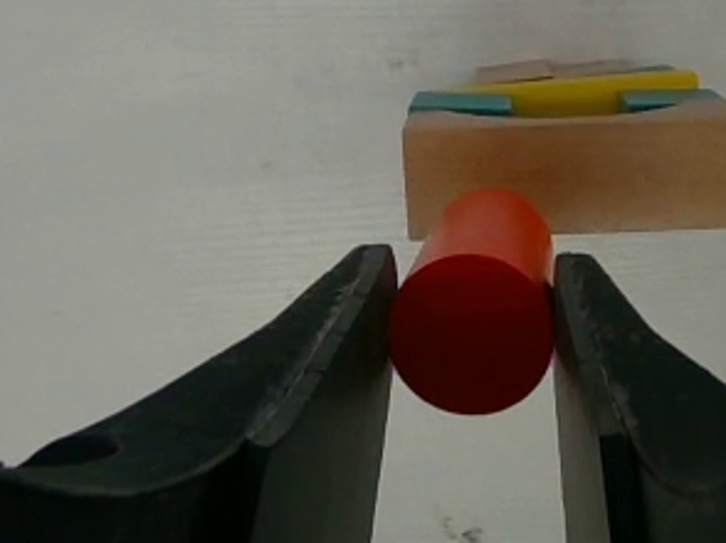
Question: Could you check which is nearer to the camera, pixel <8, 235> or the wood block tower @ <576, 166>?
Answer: The wood block tower @ <576, 166>

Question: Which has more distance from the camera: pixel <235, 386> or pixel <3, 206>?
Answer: Pixel <3, 206>

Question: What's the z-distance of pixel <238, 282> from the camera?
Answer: Approx. 36.8 cm

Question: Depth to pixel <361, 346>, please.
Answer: Approx. 11.8 cm

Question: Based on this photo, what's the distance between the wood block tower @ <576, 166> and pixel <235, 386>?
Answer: Approx. 12.3 cm

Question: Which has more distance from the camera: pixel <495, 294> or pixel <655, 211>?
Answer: Pixel <655, 211>

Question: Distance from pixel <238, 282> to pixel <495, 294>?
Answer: Approx. 24.0 cm

